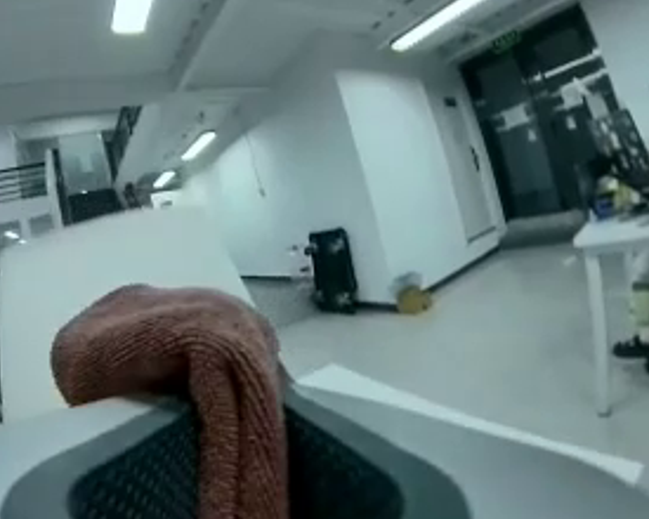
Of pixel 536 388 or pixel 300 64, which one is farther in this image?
pixel 300 64

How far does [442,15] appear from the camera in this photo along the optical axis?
2.60m

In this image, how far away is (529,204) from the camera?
4.48 metres

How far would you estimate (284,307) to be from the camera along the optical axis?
4.10 metres

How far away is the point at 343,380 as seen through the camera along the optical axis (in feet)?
2.42

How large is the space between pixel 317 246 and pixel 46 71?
3.18 m

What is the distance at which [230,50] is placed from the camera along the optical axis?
2944mm

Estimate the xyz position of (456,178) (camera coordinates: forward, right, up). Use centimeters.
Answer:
(411.9, 156.5, 91.4)

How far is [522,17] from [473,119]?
1448 millimetres

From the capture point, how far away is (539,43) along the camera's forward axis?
3661 mm

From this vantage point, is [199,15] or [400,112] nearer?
[199,15]

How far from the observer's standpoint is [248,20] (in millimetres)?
2565

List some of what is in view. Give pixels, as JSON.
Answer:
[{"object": "brown towel", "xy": [102, 300]}, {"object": "cloth", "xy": [218, 442]}]

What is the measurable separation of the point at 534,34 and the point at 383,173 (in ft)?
9.00

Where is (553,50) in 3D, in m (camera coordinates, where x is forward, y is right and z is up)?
(3.572, 2.811, 2.299)

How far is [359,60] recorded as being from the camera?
11.049ft

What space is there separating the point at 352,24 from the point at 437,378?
324.2cm

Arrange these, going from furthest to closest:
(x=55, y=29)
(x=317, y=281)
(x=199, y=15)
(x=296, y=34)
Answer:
1. (x=317, y=281)
2. (x=296, y=34)
3. (x=199, y=15)
4. (x=55, y=29)
